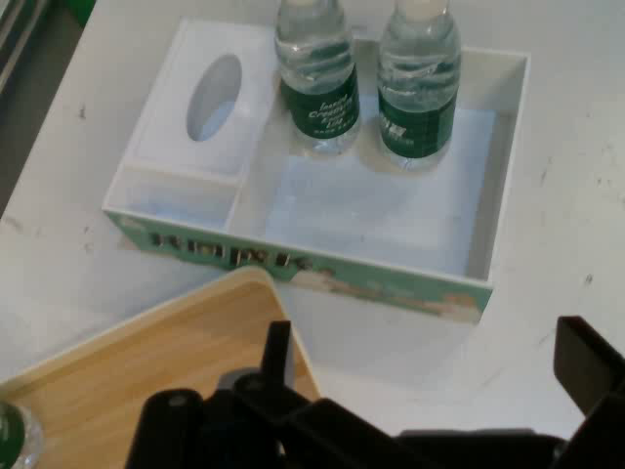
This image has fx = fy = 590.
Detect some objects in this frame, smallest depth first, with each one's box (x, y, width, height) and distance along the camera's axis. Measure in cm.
clear water bottle: [378, 0, 83, 170]; 39.5 cm
clear water bottle: [275, 0, 85, 154]; 41.9 cm
clear water bottle: [0, 403, 44, 66]; 44.1 cm
white storage box: [104, 21, 425, 298]; 46.9 cm
wooden tray: [0, 268, 318, 201]; 48.4 cm

